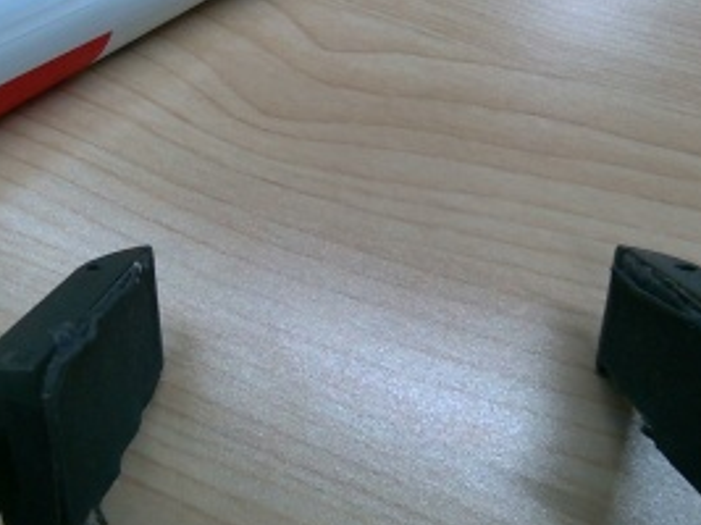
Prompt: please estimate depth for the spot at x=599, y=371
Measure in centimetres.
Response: 10.5 centimetres.

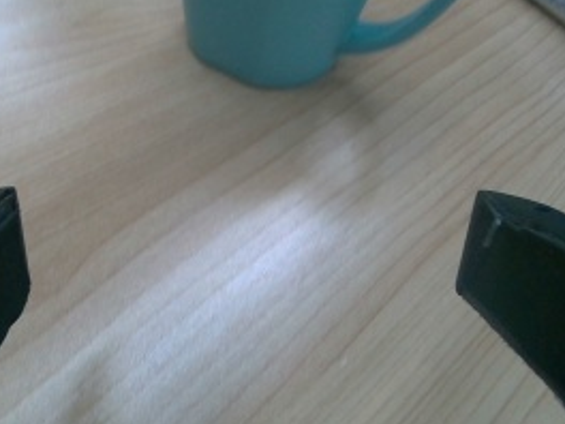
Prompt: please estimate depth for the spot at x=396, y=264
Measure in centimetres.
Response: 16.3 centimetres.

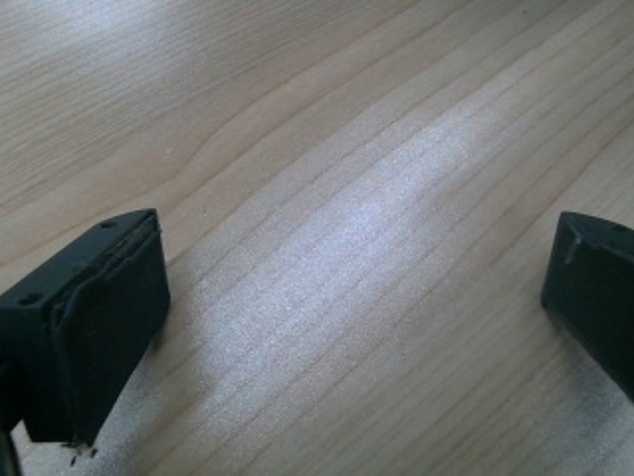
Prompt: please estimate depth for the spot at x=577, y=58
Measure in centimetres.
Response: 13.1 centimetres.

